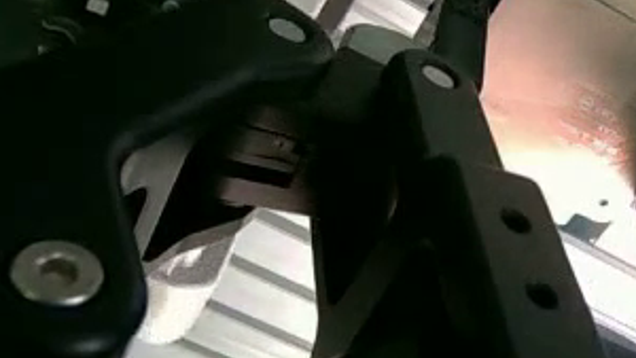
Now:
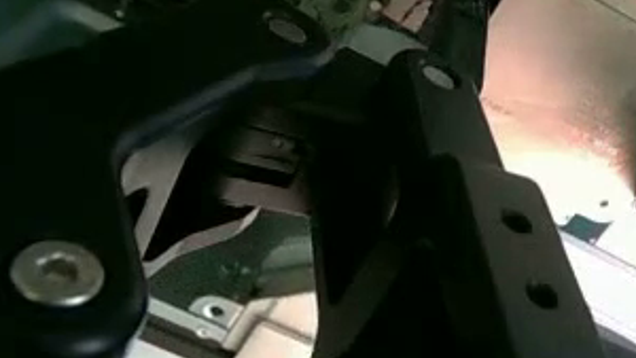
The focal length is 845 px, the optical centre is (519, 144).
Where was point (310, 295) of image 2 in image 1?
hidden
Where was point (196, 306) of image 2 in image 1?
hidden
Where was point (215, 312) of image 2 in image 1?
hidden
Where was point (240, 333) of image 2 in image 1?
hidden
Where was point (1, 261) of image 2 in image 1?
on the gripper
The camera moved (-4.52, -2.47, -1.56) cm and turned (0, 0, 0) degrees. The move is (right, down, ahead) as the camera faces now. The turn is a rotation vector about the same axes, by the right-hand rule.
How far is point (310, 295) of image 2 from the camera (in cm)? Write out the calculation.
Same point in image 1: hidden, so can't triangulate
Estimated depth: about 27.3 cm
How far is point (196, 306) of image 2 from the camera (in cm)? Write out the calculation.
Same point in image 1: hidden, so can't triangulate
Estimated depth: about 27.5 cm
